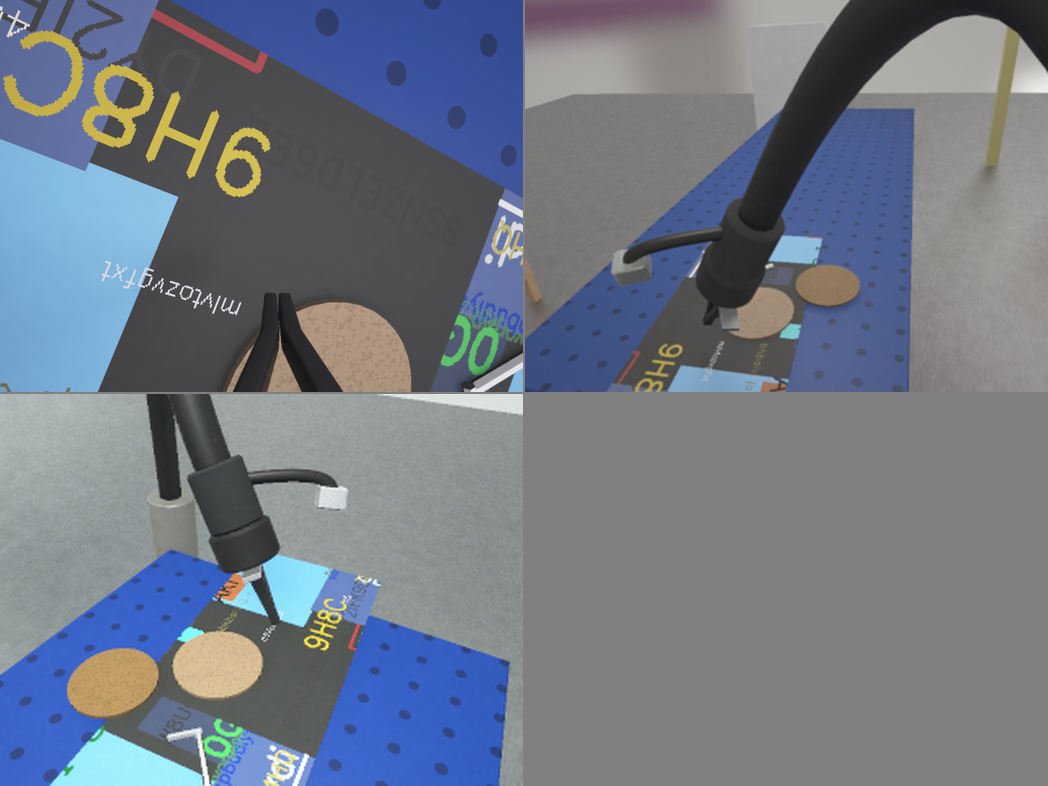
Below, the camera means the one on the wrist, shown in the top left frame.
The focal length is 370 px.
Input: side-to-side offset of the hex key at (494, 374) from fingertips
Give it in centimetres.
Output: right by 13.3
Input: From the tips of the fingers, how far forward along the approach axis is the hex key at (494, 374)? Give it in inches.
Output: 1.6
